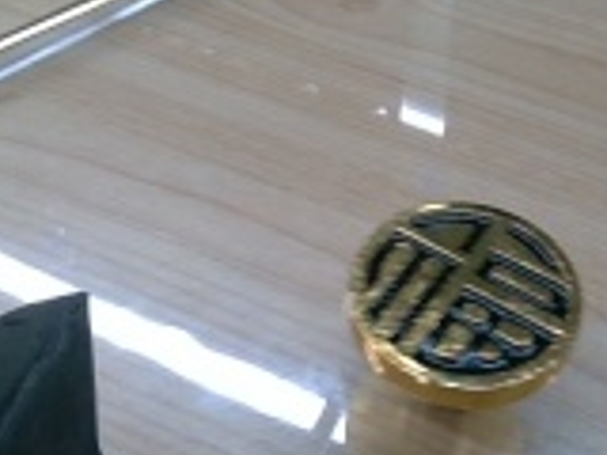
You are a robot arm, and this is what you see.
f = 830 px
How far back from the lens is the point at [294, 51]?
19.6 centimeters.

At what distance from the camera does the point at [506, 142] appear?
17.6 centimeters.

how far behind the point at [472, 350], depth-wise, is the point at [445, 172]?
6.0 centimeters.

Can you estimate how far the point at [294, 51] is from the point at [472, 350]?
10.6 centimeters.

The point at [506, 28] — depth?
19.9 centimeters.

